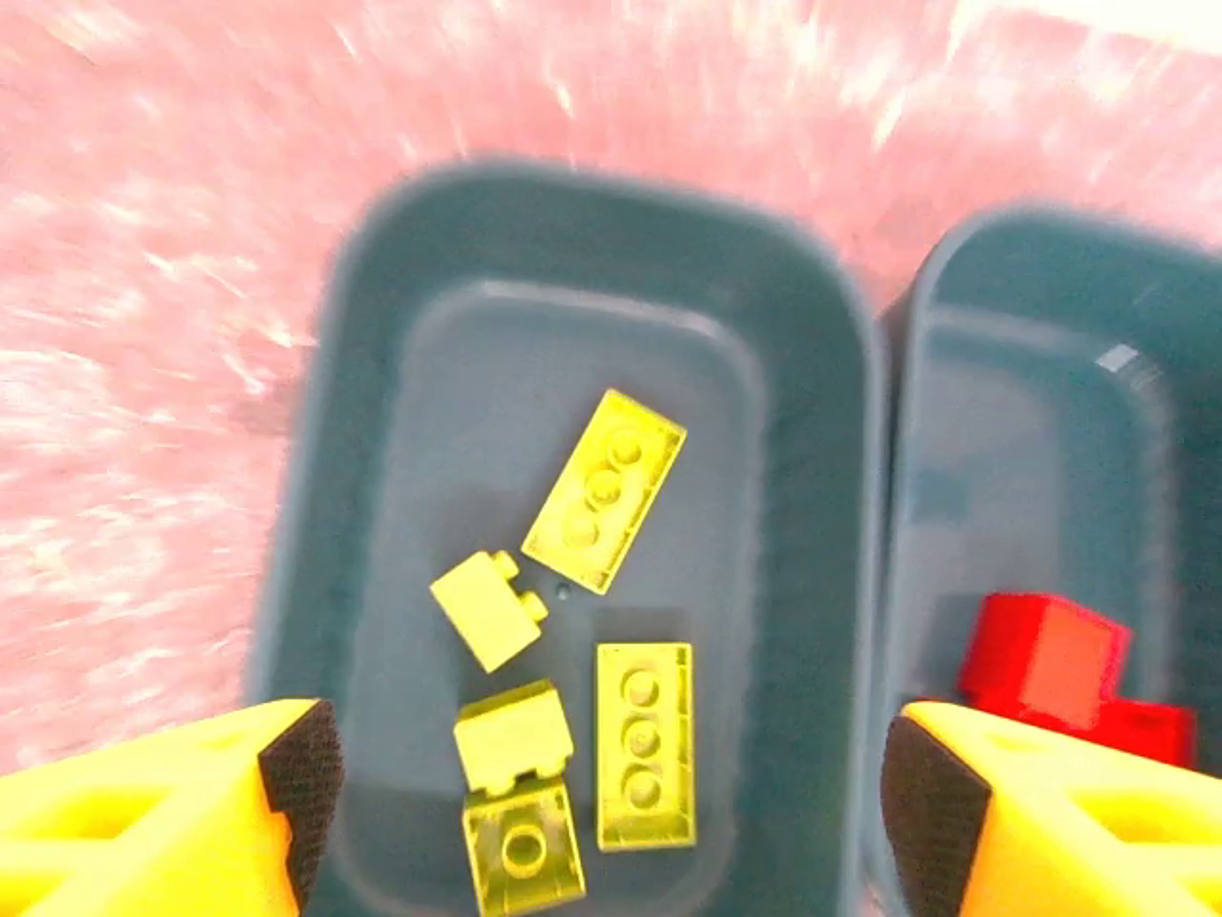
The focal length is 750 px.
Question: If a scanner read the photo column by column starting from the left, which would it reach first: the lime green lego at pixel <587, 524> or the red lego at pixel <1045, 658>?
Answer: the lime green lego

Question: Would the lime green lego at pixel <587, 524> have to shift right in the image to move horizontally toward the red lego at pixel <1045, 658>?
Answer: yes

